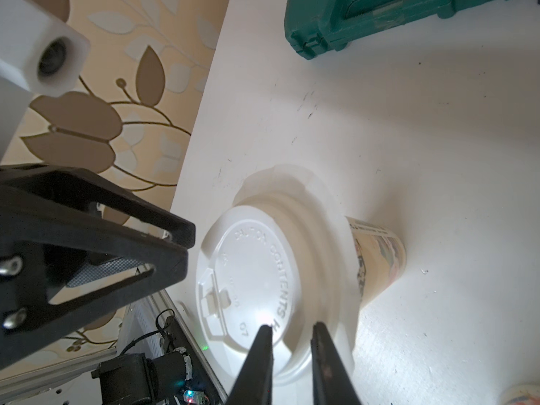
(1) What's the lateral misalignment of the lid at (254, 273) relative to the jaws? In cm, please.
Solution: I'd say 1.6 cm left.
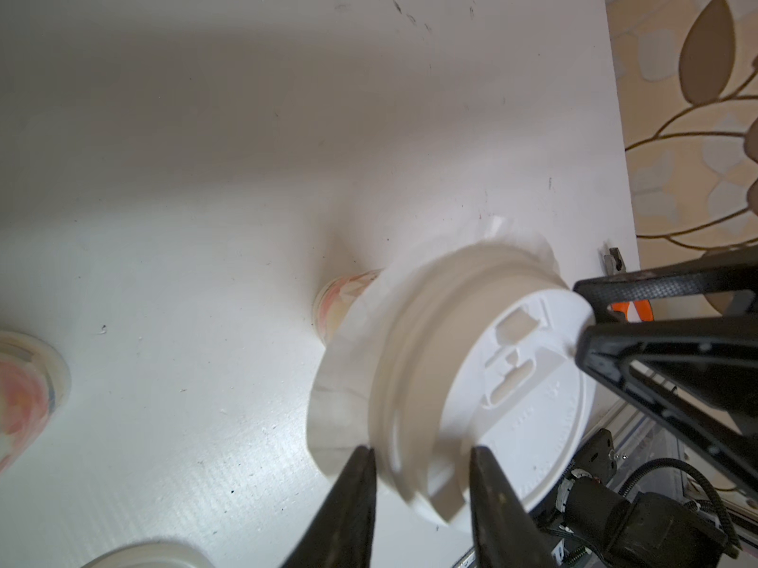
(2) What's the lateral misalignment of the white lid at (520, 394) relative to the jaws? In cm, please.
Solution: I'd say 3.3 cm right.
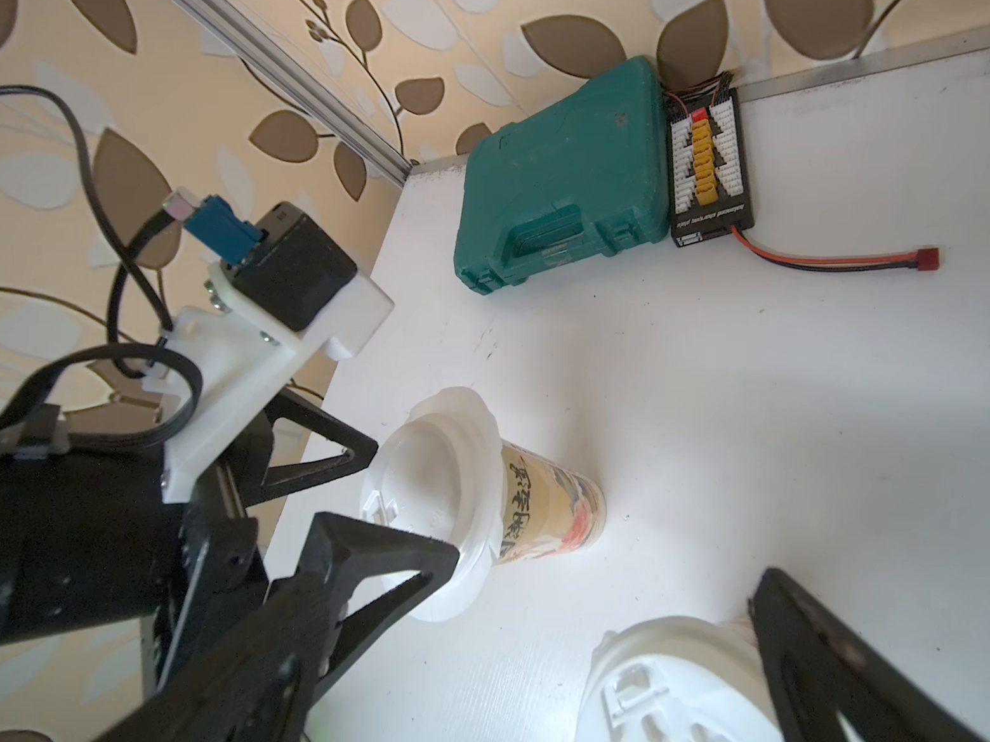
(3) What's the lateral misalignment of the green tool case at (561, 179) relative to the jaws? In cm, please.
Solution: I'd say 2.6 cm right.
